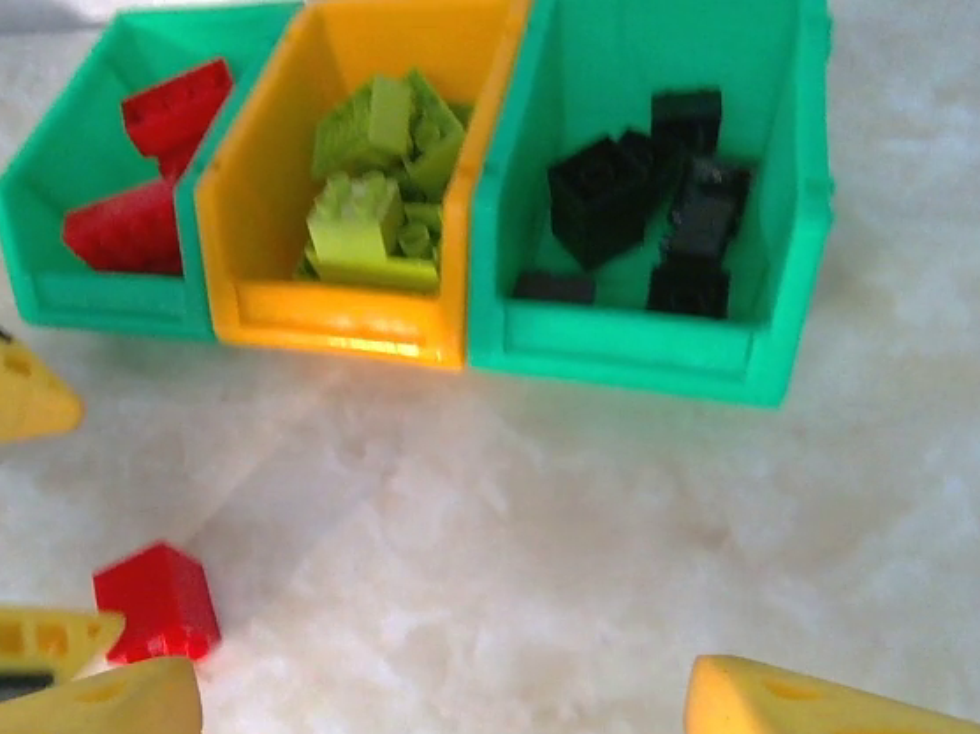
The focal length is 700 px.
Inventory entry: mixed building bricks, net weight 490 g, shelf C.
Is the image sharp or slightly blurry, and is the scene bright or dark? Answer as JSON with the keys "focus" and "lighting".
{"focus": "slightly blurry", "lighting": "bright"}
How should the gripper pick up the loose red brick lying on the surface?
Grip it gently by opposite sides.
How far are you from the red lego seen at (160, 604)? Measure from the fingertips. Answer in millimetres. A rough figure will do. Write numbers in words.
Two hundred two millimetres
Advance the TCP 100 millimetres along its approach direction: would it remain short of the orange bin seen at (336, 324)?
Yes
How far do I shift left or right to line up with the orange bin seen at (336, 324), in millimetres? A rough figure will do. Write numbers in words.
Forty-four millimetres to the left
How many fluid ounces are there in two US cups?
16 fluid ounces
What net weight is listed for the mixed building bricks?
490 g
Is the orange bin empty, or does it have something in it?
The orange bin has a pile of lime-green bricks in it.
